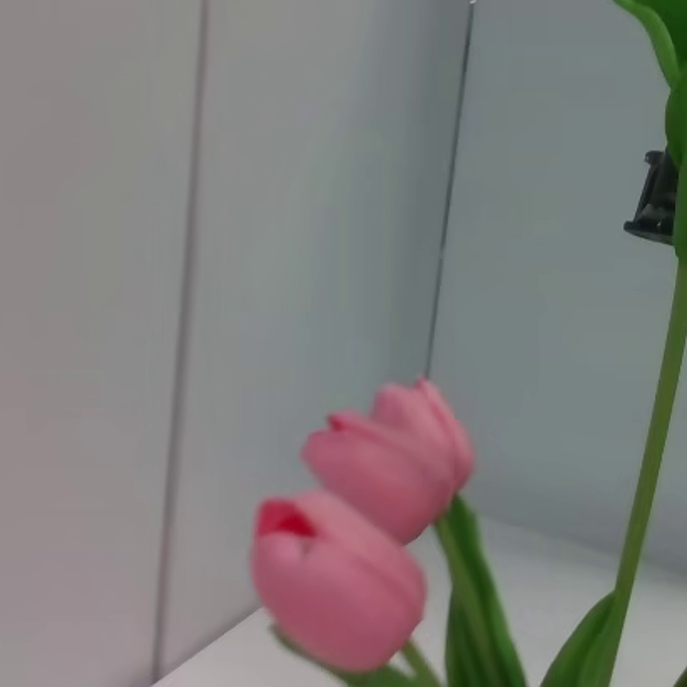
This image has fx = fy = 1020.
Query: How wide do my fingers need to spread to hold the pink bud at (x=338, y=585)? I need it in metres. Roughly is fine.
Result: 0.03 m
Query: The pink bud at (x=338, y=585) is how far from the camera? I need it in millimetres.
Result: 231 mm
